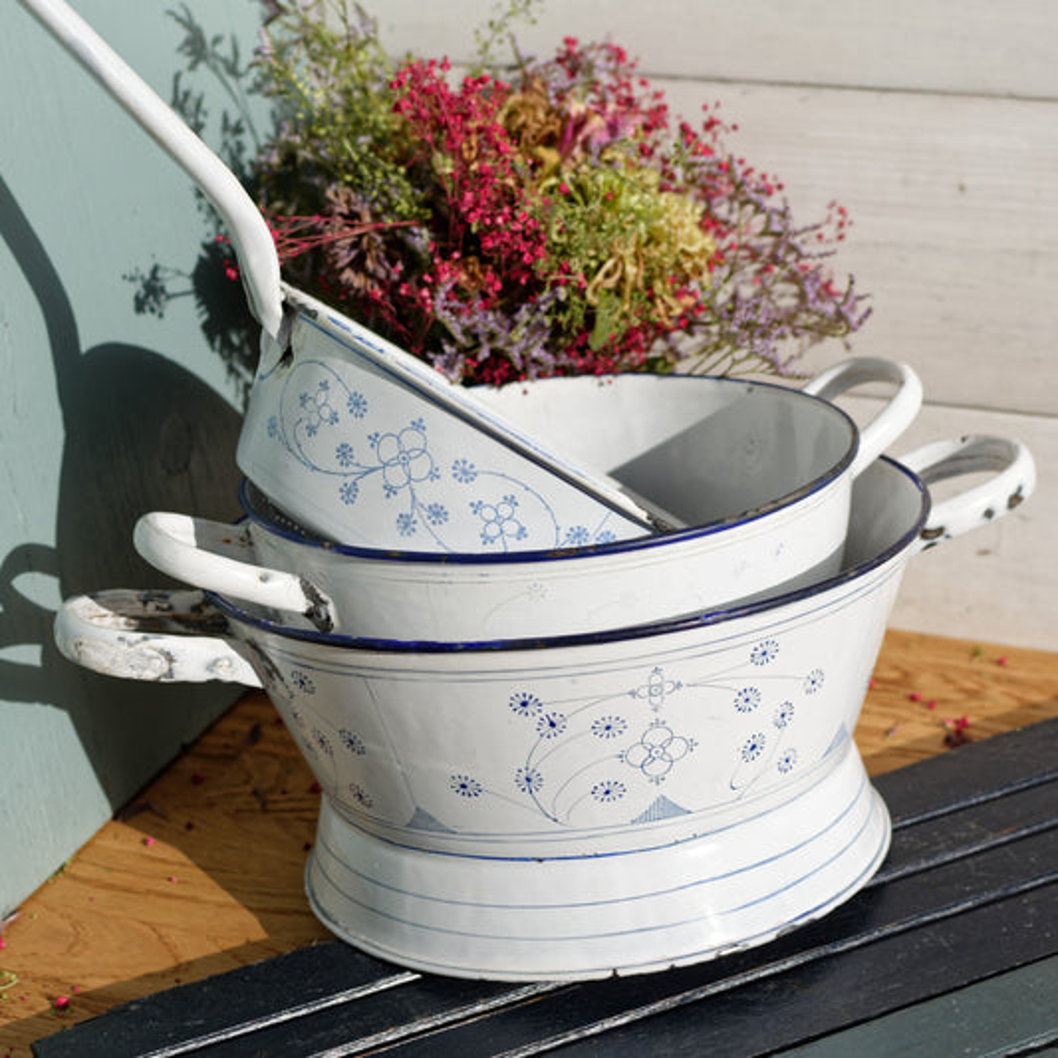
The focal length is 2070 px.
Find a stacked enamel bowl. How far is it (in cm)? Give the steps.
Position in the image: (572, 693)
Edge pixels: (80, 661), (1025, 495)
Apparent size = √((1025 − 80)² + (661 − 495)²) = 959 px
Actual size ≈ 36.2 cm
Depth = focal length × actual size ÷ apparent size = 2070 × 36.2 ÷ 959 = 78.1 cm
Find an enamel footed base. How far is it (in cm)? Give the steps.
Position in the image: (604, 890)
Edge pixels: (322, 922), (882, 858)
Apparent size = √((882 − 322)² + (922 − 858)²) = 564 px
Actual size ≈ 21.7 cm
Depth = focal length × actual size ÷ apparent size = 2070 × 21.7 ÷ 564 = 79.6 cm
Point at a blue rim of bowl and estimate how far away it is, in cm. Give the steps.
Position in the image: (604, 636)
Edge pixels: (223, 612), (914, 540)
Apparent size = √((914 − 223)² + (612 − 540)²) = 695 px
Actual size ≈ 24.4 cm
Depth = focal length × actual size ÷ apparent size = 2070 × 24.4 ÷ 695 = 72.7 cm
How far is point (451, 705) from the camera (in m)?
0.74
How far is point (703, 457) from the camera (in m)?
0.92
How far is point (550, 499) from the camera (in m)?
0.76
